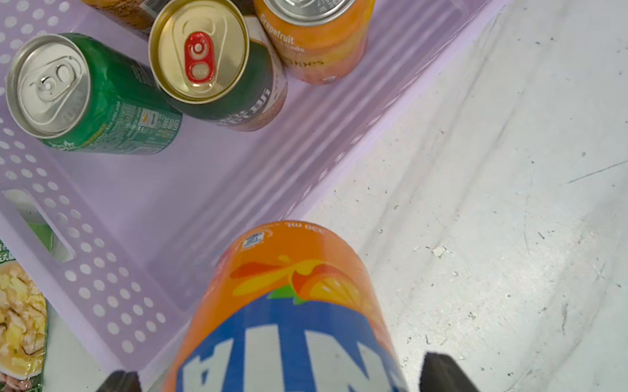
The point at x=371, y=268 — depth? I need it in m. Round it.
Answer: 0.31 m.
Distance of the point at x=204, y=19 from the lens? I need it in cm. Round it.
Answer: 19 cm.
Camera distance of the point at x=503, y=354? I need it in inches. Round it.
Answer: 12 in.
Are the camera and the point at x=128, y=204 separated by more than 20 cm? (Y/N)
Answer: Y.
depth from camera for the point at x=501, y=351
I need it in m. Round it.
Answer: 0.31 m.
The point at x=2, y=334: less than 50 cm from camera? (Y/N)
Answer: Y.
